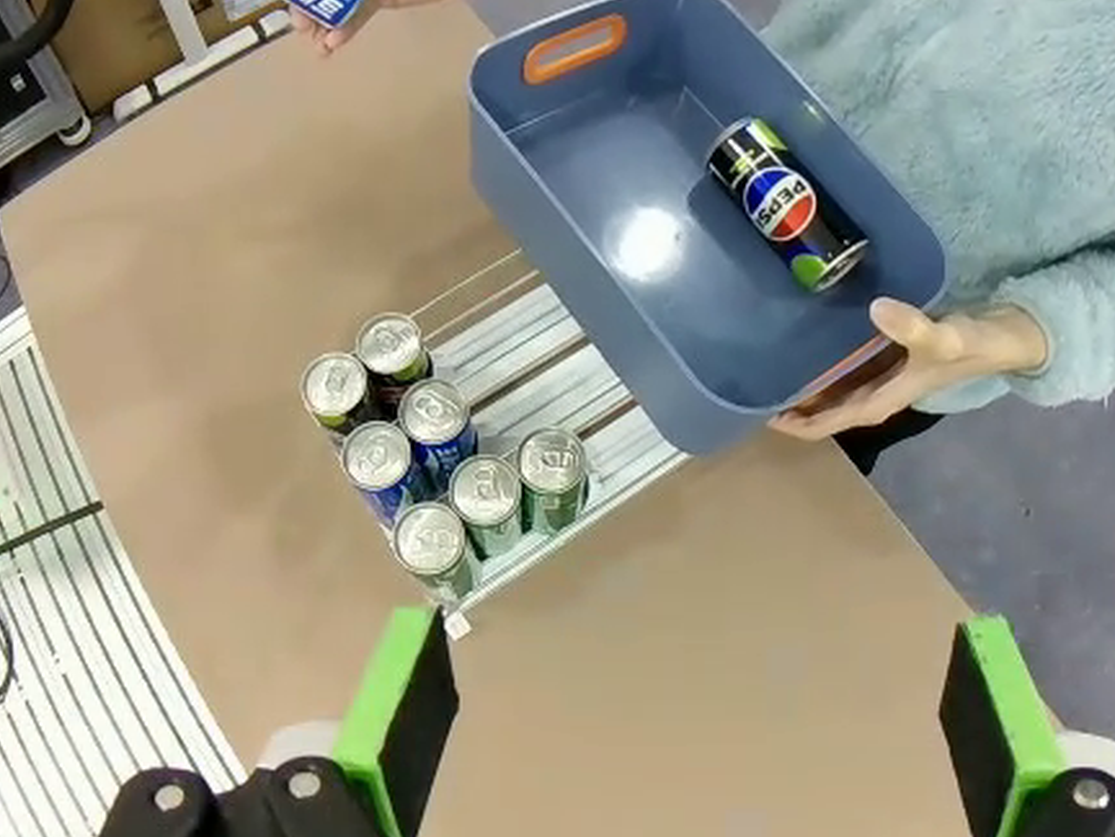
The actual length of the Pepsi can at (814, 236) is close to 124 millimetres.
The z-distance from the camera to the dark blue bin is 659 millimetres.
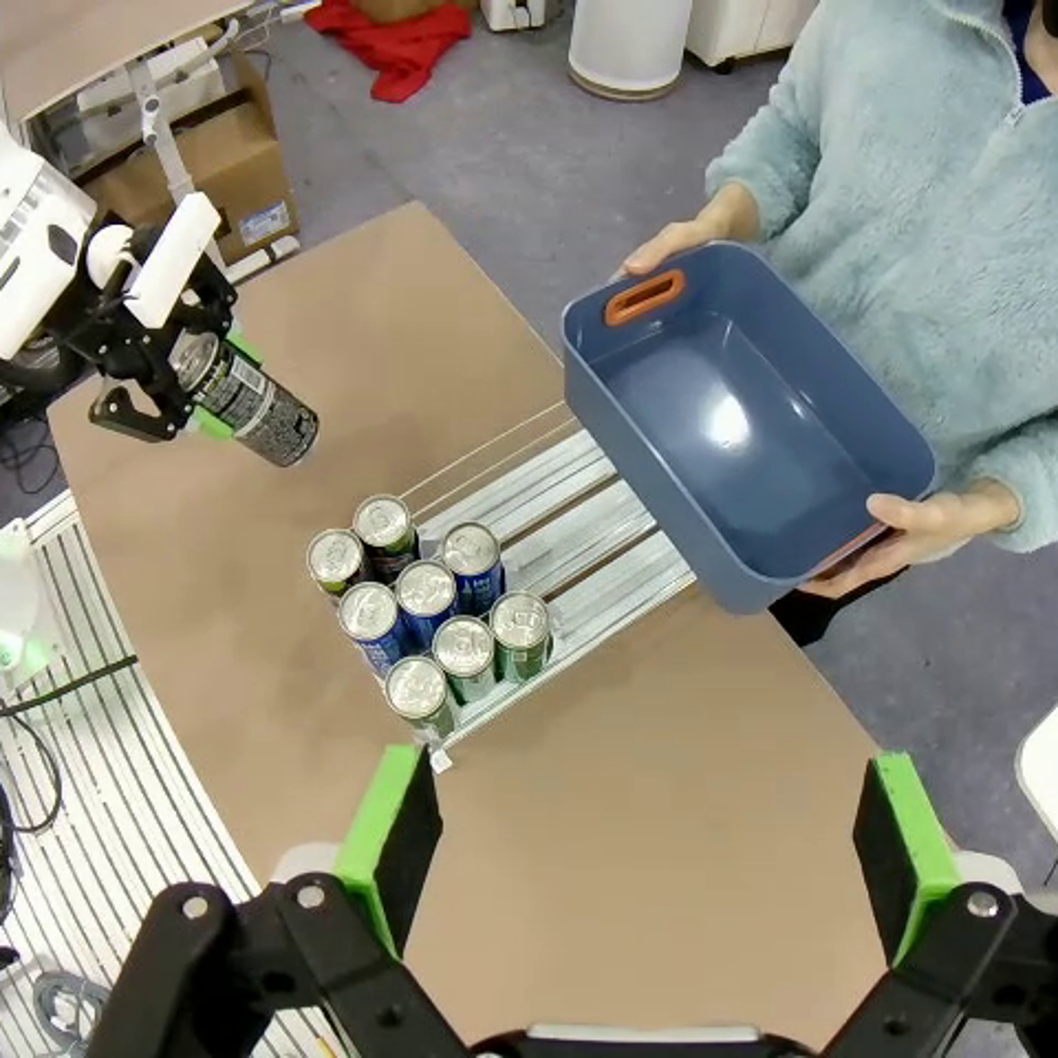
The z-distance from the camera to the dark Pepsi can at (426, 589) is 660 millimetres.
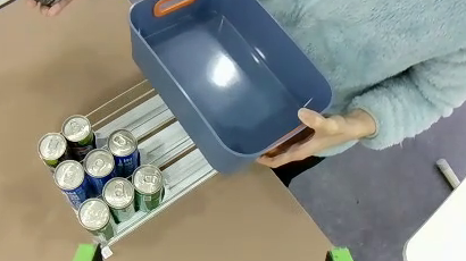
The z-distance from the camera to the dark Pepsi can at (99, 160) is 662 millimetres.
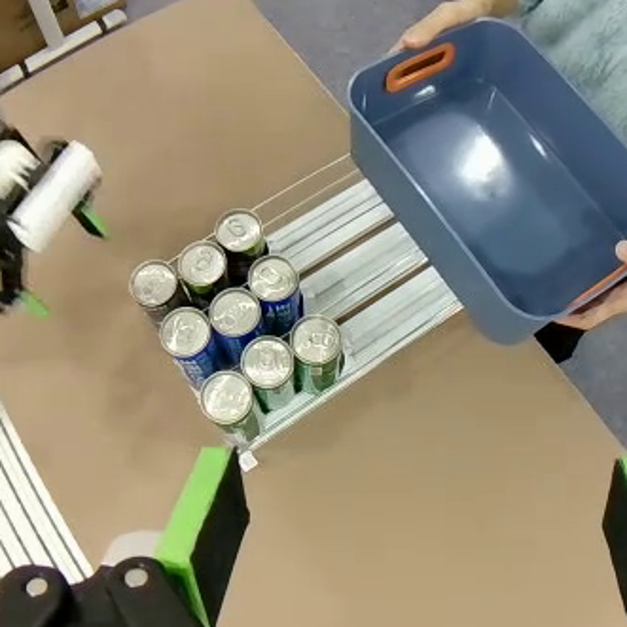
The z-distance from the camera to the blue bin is 686 millimetres.
